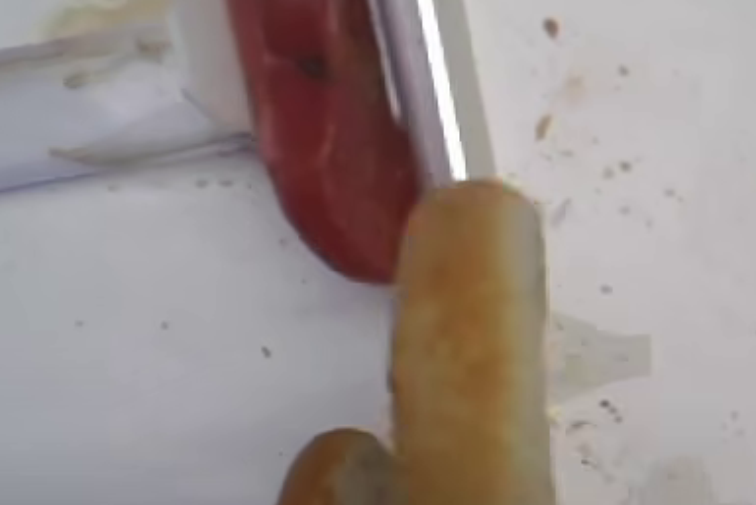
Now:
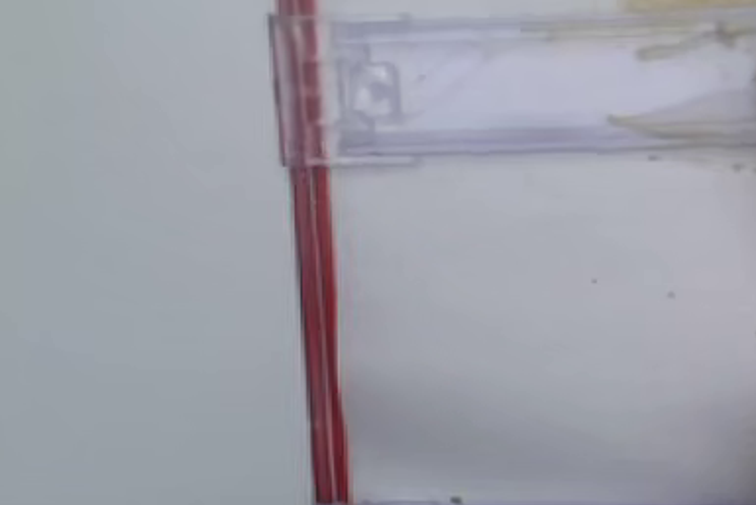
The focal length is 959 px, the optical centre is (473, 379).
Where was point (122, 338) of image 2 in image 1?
out of view
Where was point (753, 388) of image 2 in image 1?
[269, 407]
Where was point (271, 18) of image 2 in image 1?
out of view
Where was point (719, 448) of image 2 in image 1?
[251, 476]
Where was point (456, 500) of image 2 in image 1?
out of view
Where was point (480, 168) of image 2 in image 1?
out of view
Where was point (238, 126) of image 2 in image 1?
out of view
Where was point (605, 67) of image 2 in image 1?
[35, 101]
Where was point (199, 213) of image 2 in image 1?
out of view
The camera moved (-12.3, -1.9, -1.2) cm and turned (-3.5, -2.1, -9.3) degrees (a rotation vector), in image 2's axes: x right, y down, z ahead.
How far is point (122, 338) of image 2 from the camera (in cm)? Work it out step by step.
In image 1: out of view, so can't triangulate
Estimated depth ≈ 28.1 cm
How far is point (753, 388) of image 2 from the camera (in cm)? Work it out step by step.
In image 1: (269, 407)
Lens distortion: small
With the camera's turn undone = (269, 407) rotated by (3.5, 2.1, 9.3) degrees = (308, 318)
Shift in x = 308 - 753 = -445 px
Pixels from centre = 308 - 473 = -165 px
Depth = (focal length * move right - pixels from centre * move ahead) / shift = (959 * (-12.3) - (-165) * (-1.2)) / (-445) = (-11795.7 - 198) / (-445) = -11993.7 / (-445) = 27.0 cm
